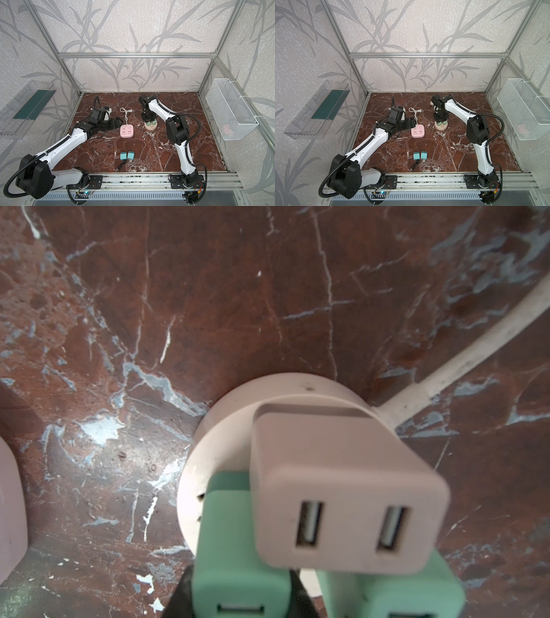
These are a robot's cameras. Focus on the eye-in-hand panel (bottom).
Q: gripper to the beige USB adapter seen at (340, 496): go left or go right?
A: right
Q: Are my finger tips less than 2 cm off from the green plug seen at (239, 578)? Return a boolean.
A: false
